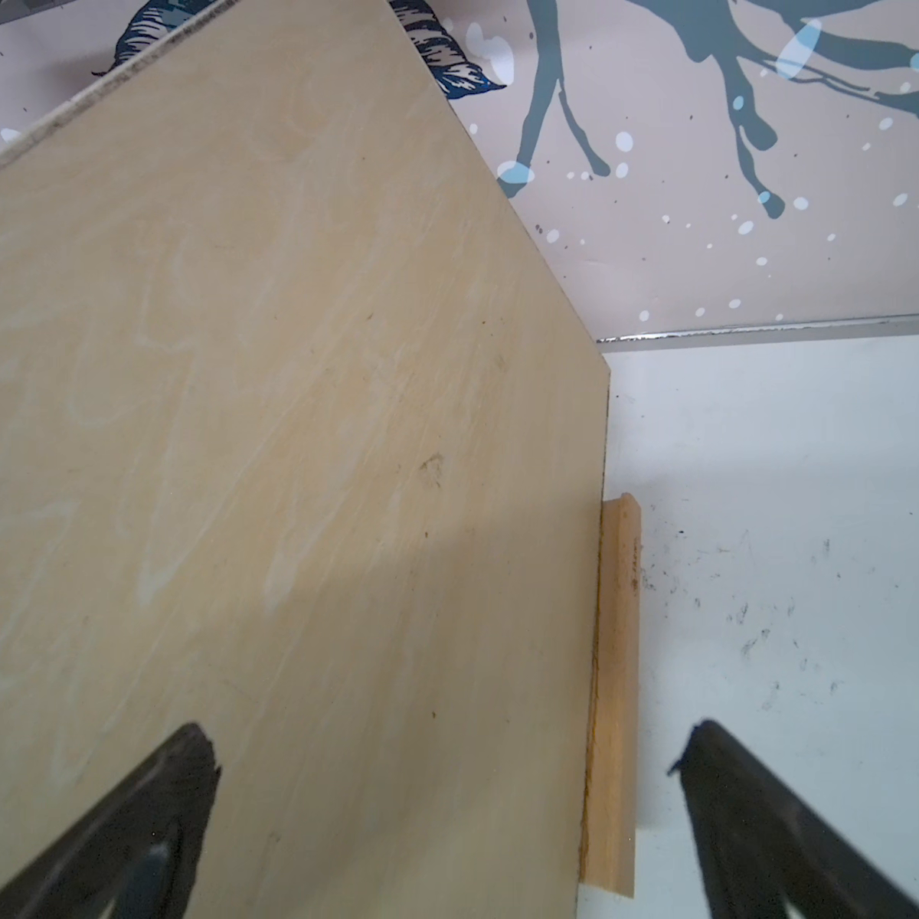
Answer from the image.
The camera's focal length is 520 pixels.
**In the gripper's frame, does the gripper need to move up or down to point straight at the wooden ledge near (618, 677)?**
down

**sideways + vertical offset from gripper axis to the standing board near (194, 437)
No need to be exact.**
left 7 centimeters, up 3 centimeters

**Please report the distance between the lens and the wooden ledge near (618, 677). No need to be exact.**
27 centimeters

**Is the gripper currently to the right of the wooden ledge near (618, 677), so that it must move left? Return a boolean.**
false

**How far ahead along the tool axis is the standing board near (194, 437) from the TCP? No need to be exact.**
6 centimeters

